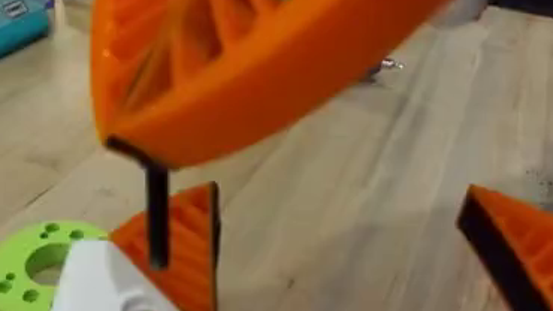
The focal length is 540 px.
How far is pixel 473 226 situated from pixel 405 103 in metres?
0.50

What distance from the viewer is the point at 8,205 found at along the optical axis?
0.41 metres

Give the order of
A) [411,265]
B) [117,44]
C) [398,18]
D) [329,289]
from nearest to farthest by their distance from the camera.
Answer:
[398,18], [117,44], [329,289], [411,265]

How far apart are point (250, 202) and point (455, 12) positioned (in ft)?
1.20

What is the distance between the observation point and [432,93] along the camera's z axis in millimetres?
650

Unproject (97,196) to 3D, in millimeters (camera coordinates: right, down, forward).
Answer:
(-145, 33, 429)

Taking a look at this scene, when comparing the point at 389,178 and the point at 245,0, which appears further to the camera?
the point at 389,178

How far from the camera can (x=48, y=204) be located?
414mm

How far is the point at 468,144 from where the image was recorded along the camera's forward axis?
565 mm

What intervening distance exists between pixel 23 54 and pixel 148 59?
23.47 inches

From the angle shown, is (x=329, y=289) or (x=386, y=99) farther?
(x=386, y=99)

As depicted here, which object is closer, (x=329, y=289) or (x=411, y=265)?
(x=329, y=289)

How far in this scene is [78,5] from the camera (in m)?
0.76

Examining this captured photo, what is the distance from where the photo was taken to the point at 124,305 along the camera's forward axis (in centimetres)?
12.6

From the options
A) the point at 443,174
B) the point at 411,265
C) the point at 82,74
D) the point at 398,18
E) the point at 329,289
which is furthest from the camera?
the point at 82,74

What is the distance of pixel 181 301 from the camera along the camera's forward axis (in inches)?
5.37

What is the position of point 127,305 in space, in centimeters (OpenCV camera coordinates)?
(-3.6, 3.6, 12.6)

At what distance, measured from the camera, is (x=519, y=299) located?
0.383 feet

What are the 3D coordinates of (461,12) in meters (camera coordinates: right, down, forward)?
(0.029, -0.023, 0.093)

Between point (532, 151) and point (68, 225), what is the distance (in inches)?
17.59

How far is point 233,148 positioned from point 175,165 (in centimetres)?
1.3

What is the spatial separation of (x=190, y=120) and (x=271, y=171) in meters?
0.40

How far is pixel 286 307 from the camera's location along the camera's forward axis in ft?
1.20
